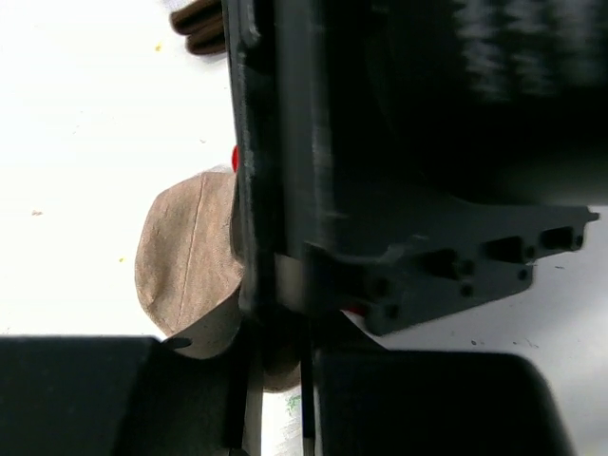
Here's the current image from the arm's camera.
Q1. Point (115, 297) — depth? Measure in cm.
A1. About 18.6 cm from the camera.

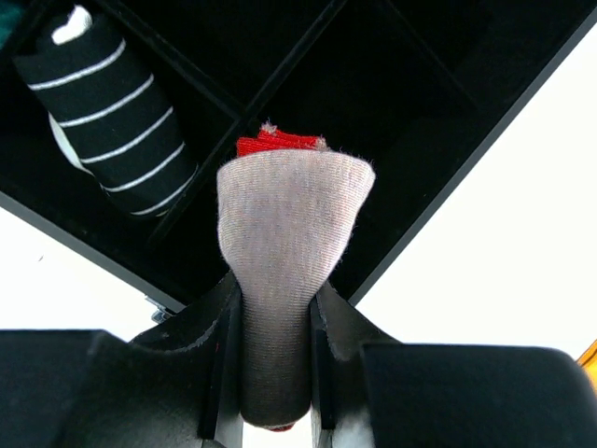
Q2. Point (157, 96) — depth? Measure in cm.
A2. About 16.7 cm from the camera.

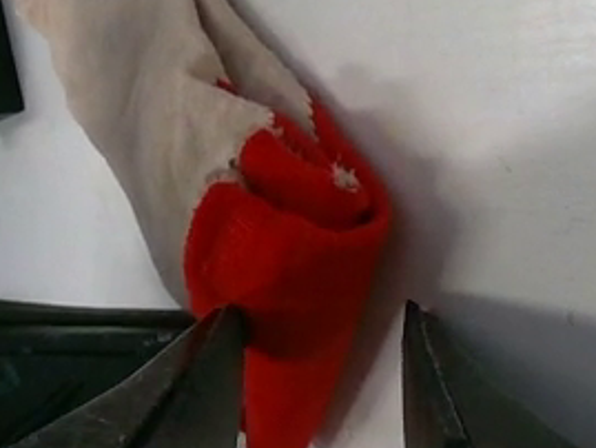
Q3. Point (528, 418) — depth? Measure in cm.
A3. About 9.6 cm from the camera.

